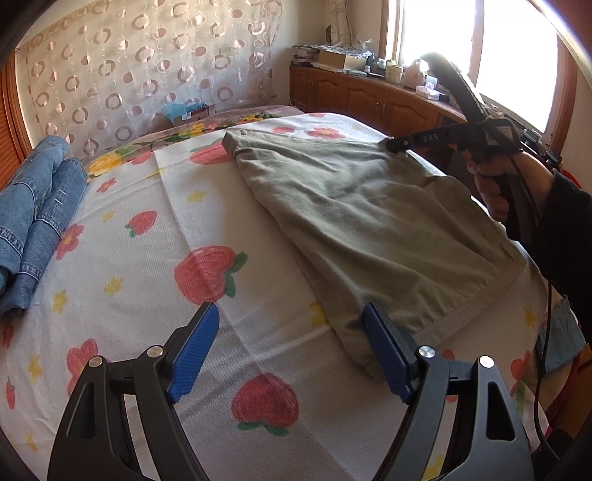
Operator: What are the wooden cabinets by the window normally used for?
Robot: Storing household items
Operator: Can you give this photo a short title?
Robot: Handling Laundry on a Strawberry-Print Bed
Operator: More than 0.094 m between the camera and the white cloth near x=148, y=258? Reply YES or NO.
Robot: YES.
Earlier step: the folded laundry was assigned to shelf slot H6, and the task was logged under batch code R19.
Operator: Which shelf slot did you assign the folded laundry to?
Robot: I assigned the folded laundry to shelf slot H6.
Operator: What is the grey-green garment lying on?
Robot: A white sheet with strawberry prints
